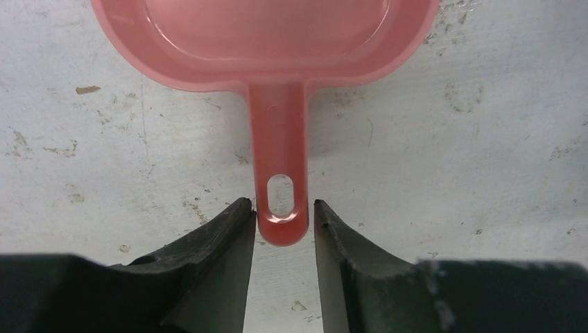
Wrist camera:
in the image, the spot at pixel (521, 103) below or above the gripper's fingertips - Above.
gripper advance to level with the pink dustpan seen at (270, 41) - 6.5 cm.
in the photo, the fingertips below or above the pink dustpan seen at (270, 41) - Below.
